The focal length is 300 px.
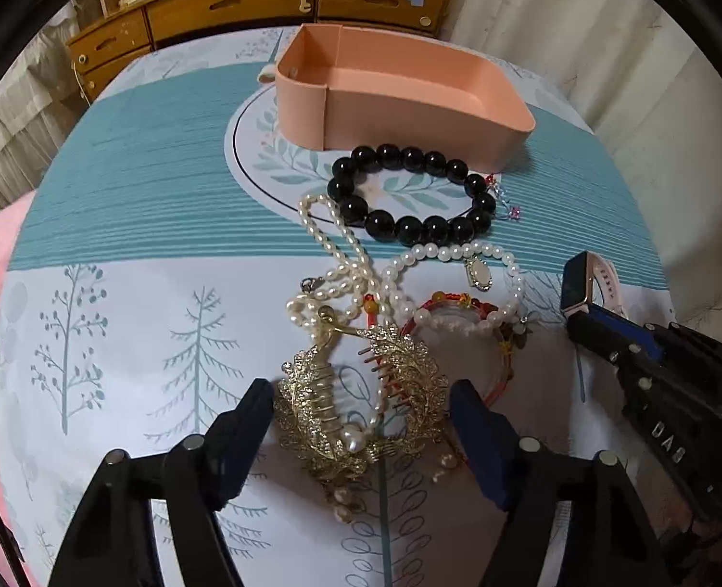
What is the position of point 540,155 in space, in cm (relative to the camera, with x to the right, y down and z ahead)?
(16.3, -12.8, 21.3)

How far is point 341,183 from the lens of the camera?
150mm

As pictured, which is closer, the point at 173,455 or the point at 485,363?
the point at 173,455

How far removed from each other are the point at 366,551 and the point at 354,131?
8.90 inches

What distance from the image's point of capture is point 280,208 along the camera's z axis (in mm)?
154

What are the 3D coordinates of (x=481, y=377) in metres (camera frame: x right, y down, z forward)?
(0.060, 0.041, 0.134)

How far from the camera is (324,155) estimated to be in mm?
173

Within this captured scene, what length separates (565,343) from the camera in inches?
5.84

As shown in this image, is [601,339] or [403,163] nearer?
[601,339]

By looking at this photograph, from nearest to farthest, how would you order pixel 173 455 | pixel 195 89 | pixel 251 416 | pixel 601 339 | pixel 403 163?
pixel 173 455
pixel 251 416
pixel 601 339
pixel 403 163
pixel 195 89

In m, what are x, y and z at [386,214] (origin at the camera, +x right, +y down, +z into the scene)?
(0.013, -0.040, 0.146)

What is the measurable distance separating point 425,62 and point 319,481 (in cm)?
31.9

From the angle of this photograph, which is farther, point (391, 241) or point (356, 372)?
point (391, 241)

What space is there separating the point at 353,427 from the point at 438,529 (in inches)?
2.74

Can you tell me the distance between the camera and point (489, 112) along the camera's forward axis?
211mm

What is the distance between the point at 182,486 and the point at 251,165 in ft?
0.56

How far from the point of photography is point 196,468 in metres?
0.06

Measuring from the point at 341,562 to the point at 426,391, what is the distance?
0.09 metres

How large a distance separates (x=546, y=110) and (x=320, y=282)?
0.35 meters

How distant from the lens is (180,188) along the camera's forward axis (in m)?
0.15

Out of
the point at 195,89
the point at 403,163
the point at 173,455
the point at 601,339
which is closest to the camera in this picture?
the point at 173,455

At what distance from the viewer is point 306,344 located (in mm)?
130

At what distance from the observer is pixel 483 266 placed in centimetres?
15.5
